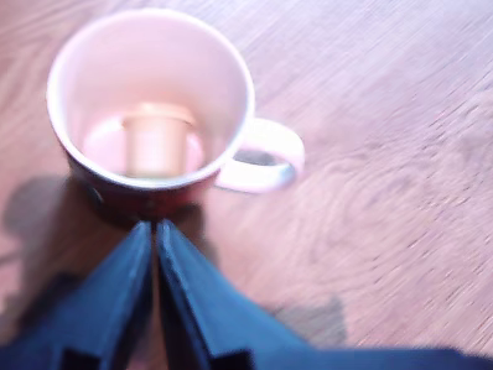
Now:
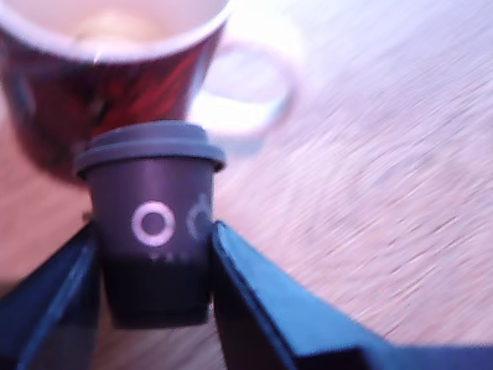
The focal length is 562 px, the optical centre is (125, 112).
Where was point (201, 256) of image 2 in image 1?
moved
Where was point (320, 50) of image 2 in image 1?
[320, 86]
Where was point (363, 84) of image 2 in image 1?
[356, 117]
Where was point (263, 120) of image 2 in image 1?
[274, 180]
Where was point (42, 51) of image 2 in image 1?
[110, 181]
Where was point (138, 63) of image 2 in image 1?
[180, 182]
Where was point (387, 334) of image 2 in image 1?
[367, 333]
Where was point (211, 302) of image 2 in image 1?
on the gripper
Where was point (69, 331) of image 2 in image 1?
on the gripper
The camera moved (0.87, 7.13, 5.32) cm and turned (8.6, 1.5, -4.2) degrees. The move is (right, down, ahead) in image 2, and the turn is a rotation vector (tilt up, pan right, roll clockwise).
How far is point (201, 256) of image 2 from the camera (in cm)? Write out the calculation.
In image 1: it moved, so can't triangulate
Depth ≈ 11.6 cm
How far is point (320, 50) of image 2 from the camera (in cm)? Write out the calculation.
In image 1: (320, 86)
Lens distortion: small
Corrected for the turn = (320, 86) rotated by (-8.6, -1.5, 4.2) degrees = (303, 184)
Disparity in y = 184 - 50 = 134 px
Pixels from centre = 184 - 112 = 72 px
Depth = (focal length · move down - pixels from centre · move ahead) / disparity = (562 · 7.13 - 72 · 5.32) / 134 = (4007.06 - 383.04) / 134 = 3624.02 / 134 = 27.0 cm
